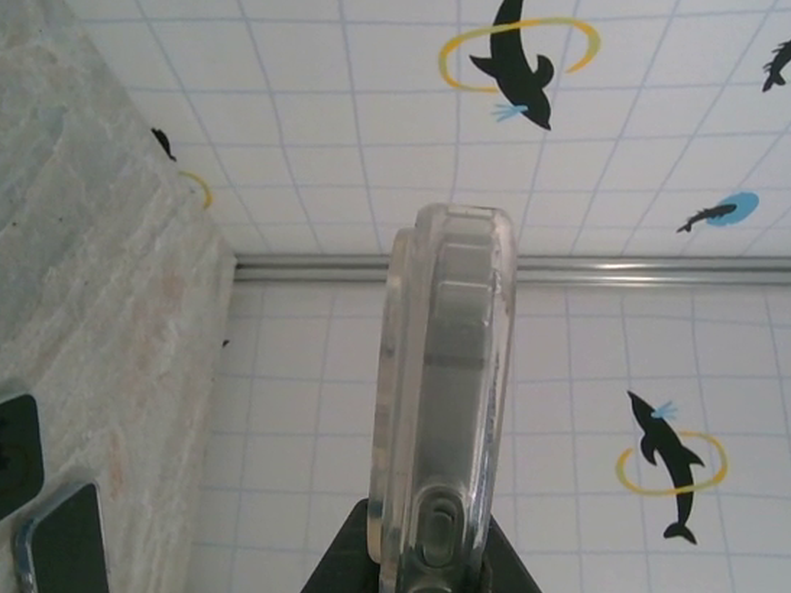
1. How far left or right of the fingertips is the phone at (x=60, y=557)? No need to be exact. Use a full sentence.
Relative to the jaws, the side-to-side position of the phone at (x=60, y=557) is 24 cm left.
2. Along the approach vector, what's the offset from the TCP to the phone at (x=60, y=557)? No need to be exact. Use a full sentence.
The remaining forward travel before the fingers are even with the phone at (x=60, y=557) is 20 cm.
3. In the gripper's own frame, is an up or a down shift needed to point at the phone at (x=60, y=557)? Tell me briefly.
Move the gripper down.
